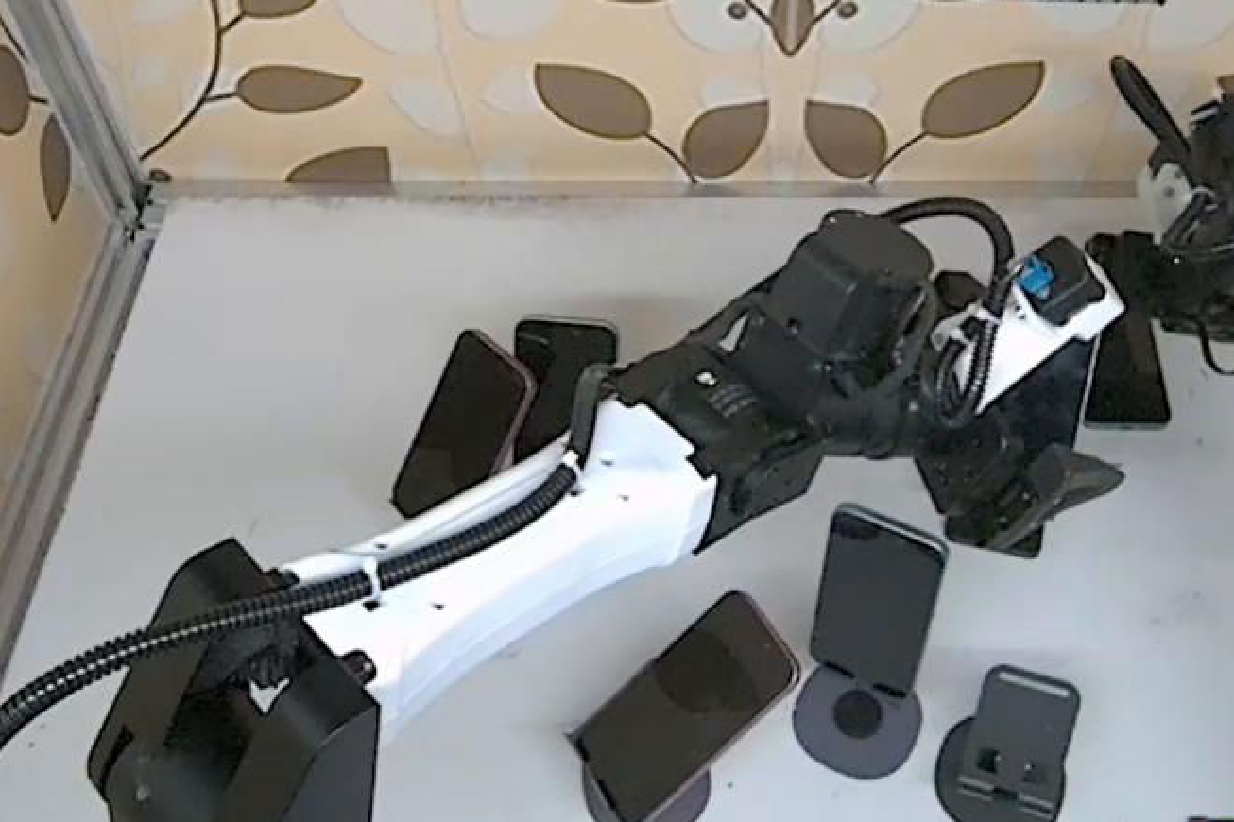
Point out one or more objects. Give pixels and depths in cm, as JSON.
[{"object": "green phone", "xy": [889, 577], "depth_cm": 79.4}, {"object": "black phone", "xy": [660, 728], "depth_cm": 85.4}, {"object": "round black stand", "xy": [977, 771], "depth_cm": 84.5}]
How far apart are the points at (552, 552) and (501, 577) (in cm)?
2.5
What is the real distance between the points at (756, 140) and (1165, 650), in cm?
54.8
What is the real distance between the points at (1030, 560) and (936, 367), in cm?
37.2
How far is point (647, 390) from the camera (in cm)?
60.9
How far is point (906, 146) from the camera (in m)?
1.23
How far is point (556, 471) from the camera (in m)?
0.55
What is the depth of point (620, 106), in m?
1.20
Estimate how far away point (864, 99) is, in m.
1.20
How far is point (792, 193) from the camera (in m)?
1.27
